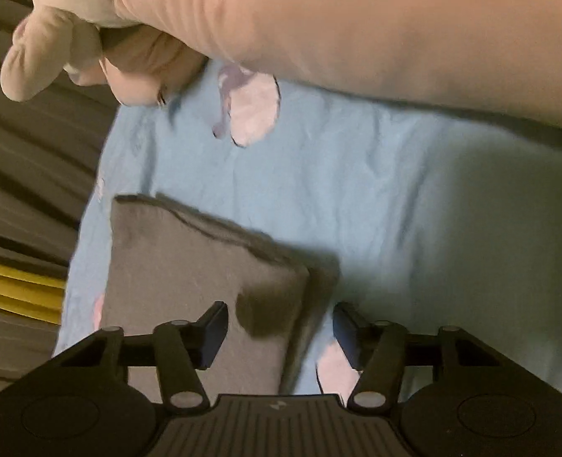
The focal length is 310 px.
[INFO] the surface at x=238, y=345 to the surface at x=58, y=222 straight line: 49.4 inches
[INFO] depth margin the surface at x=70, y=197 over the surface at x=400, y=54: 38.1 inches
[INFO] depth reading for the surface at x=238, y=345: 6.7 inches
